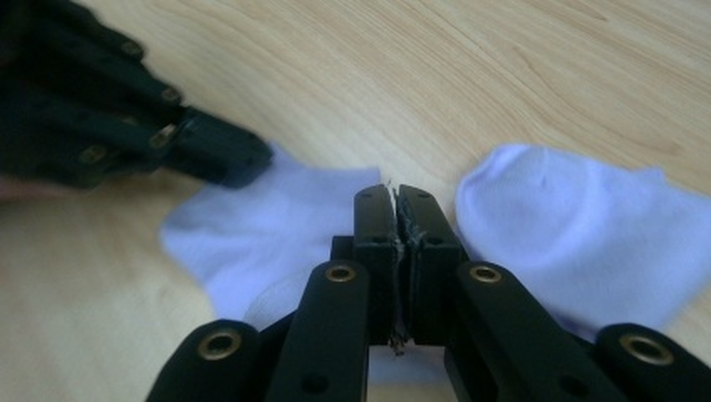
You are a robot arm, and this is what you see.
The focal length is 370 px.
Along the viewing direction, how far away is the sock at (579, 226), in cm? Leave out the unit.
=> 15.9
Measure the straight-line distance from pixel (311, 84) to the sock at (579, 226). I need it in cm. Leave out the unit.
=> 15.3
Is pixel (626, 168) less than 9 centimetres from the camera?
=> No.
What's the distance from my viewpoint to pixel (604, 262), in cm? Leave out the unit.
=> 15.3
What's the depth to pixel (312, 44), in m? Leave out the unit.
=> 0.221
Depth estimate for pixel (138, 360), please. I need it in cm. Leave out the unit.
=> 14.6
